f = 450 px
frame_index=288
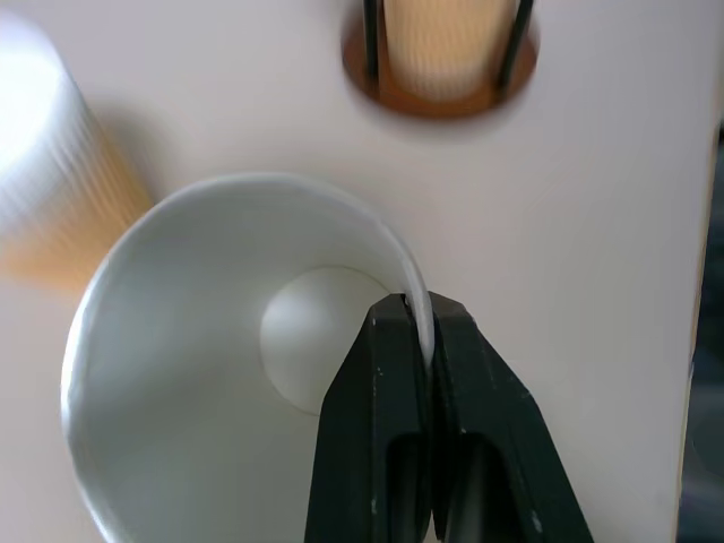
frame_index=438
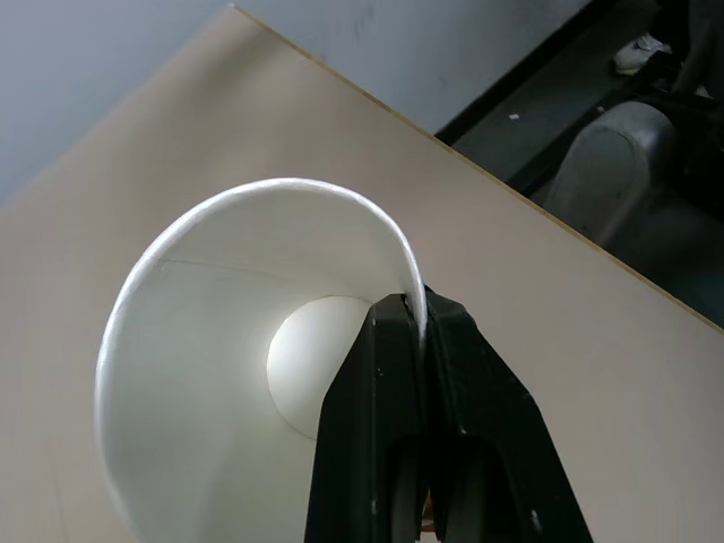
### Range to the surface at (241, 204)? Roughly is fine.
The camera is 81 mm from the surface at (241, 204).

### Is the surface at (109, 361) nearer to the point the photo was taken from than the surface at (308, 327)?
yes

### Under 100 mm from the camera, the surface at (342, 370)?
yes

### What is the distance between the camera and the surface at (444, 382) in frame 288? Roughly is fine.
Looks like 66 mm.

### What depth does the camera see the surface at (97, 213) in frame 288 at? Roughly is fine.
168 mm from the camera.

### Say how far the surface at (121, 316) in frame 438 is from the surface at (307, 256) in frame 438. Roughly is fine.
Roughly 48 mm in a straight line.

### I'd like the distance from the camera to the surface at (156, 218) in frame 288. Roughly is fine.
About 87 mm from the camera.

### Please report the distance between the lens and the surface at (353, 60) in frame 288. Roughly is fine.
Approximately 239 mm.

